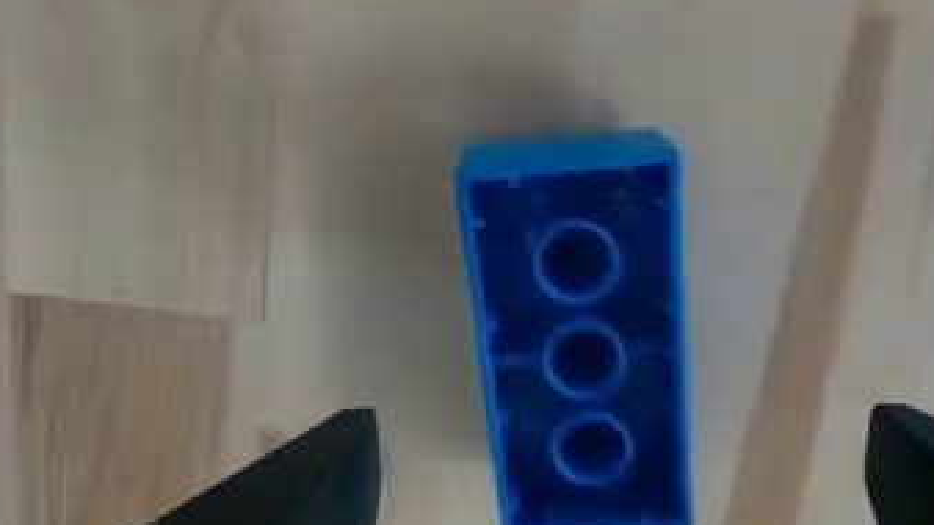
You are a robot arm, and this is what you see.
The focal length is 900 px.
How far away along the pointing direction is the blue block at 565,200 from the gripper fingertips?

0.033 metres

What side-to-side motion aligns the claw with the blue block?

Left 0.008 metres

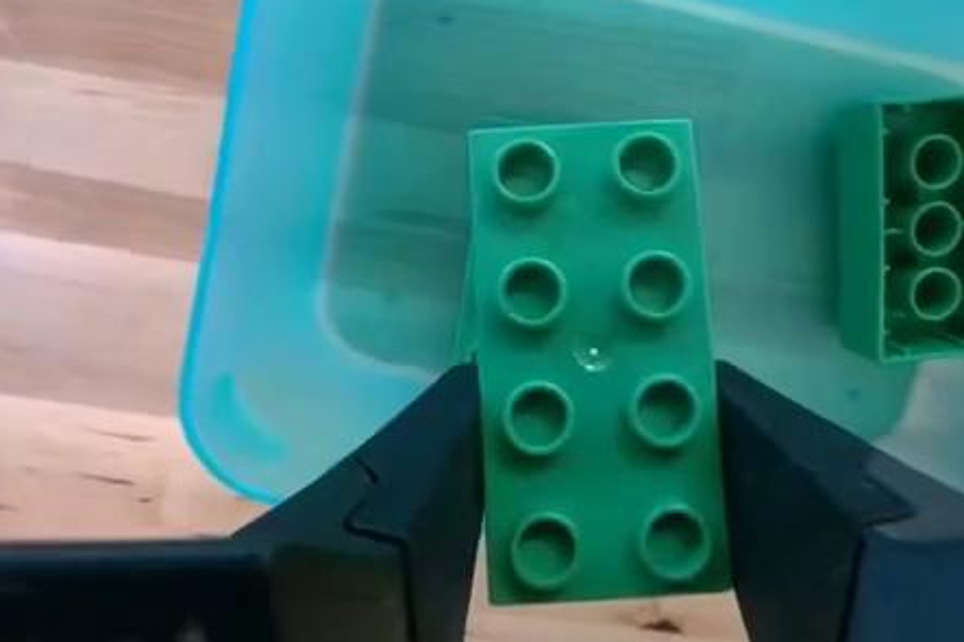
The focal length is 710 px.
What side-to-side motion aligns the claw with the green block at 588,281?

Left 0.002 metres

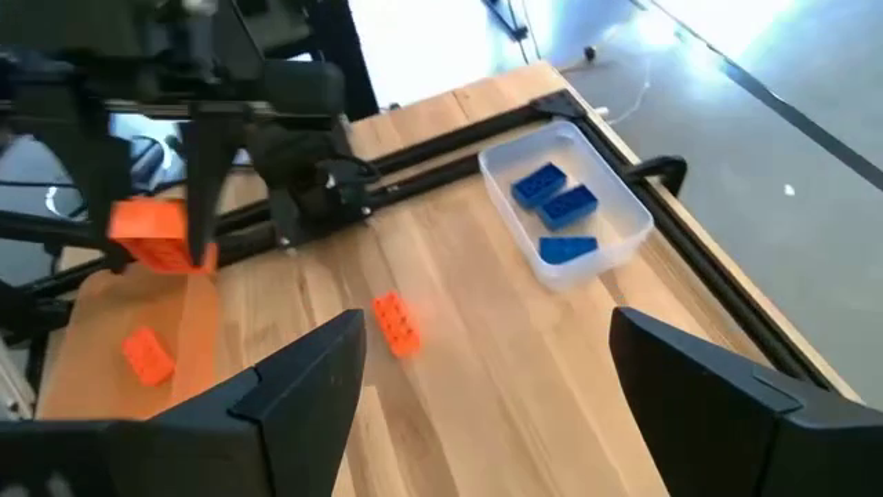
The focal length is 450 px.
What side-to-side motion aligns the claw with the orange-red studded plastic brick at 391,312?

Left 0.073 metres

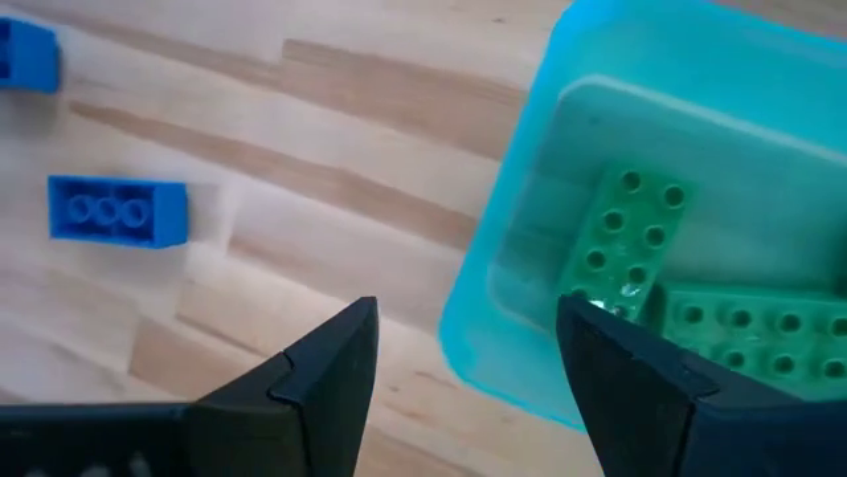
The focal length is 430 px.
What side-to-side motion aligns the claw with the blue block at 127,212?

Left 0.161 metres

